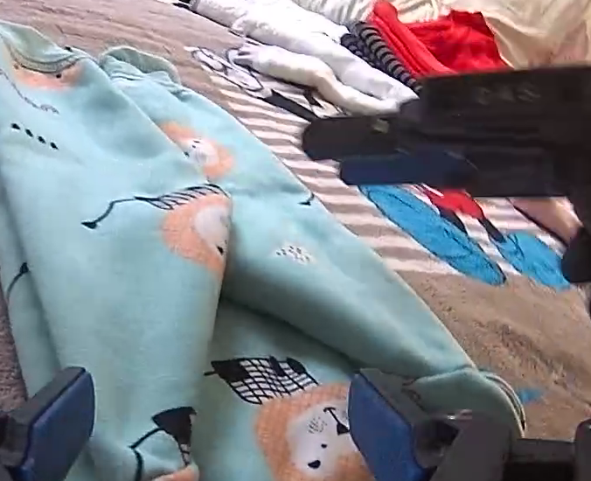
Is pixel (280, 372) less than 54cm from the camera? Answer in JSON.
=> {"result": true}
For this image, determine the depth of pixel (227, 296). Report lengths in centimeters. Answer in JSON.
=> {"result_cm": 26.0}
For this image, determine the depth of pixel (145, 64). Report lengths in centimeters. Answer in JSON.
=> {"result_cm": 43.8}
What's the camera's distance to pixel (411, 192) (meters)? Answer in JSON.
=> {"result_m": 0.515}
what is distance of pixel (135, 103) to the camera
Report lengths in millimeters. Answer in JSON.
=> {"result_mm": 358}
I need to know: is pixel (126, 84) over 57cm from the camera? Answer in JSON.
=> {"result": false}
